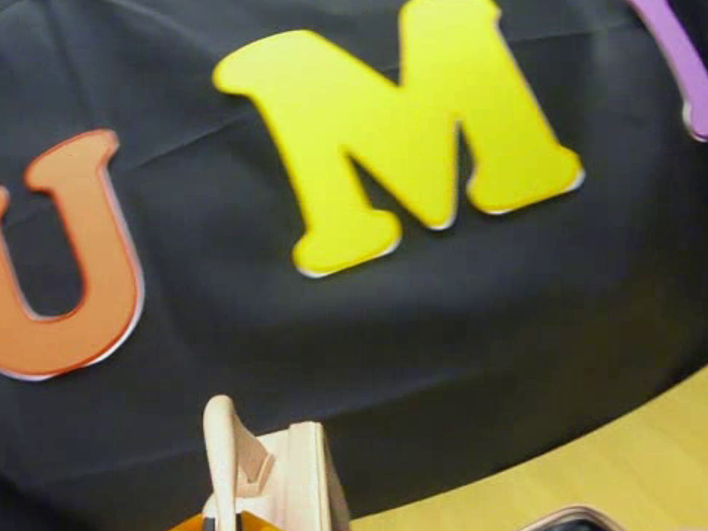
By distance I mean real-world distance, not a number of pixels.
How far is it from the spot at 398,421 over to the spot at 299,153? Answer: Somewhere around 35.1 cm.
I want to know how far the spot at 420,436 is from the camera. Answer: Estimated at 51.2 cm.
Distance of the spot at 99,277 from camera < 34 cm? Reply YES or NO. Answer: NO
